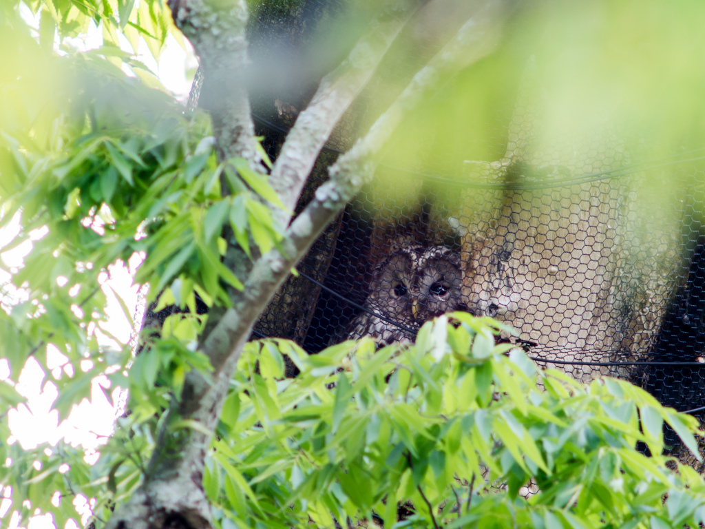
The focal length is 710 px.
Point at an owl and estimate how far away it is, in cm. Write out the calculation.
Pixel: (408, 294)
Edges: (336, 341), (456, 255)
Apparent span = √((456 - 336)² + (341 - 255)²) = 148 px
Real span ≈ 19.0 cm
Distance from the camera = focal length × real span / apparent span = 710 × 19.0 / 148 = 91.1 cm
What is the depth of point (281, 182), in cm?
51.5
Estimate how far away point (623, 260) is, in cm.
95.0
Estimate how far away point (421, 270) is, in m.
0.92
